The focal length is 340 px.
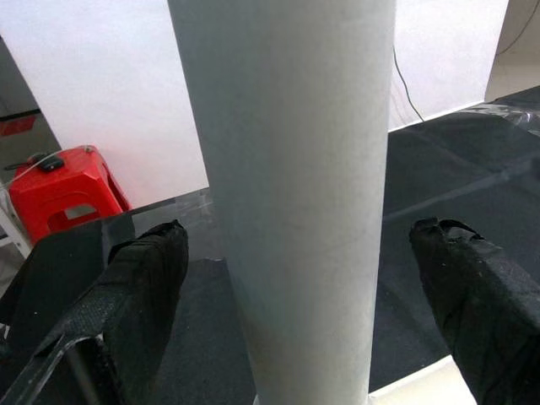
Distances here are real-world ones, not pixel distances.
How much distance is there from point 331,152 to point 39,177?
3.509 feet

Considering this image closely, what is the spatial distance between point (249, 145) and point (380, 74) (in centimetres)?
2.9

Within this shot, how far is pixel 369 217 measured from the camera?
8.4 centimetres

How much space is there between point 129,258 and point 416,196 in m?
0.41

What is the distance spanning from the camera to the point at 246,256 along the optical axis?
83 millimetres

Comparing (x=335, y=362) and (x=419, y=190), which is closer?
(x=335, y=362)

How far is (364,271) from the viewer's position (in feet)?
0.29

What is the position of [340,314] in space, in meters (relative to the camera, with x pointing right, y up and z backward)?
(0.019, -0.030, -0.087)

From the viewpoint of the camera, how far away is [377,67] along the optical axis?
6.3cm

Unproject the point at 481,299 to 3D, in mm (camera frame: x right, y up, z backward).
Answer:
(44, -21, -69)

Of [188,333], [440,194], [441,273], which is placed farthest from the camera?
[440,194]

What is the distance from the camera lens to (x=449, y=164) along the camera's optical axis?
475 millimetres

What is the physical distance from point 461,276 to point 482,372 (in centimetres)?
1.9

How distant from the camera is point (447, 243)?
0.08m

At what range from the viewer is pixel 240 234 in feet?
0.27

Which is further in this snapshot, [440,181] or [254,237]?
[440,181]

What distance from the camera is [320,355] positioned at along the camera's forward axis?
9.1 cm
